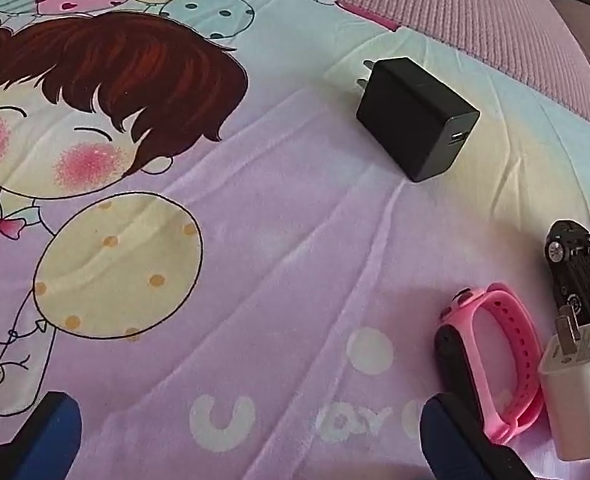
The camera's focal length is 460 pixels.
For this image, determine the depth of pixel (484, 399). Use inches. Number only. 5.9
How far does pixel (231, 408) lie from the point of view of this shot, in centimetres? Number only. 14.5
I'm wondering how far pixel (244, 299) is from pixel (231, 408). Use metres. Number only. 0.041
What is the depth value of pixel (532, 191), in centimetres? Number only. 24.1
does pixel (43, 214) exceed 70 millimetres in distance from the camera Yes.
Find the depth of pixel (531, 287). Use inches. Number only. 8.1
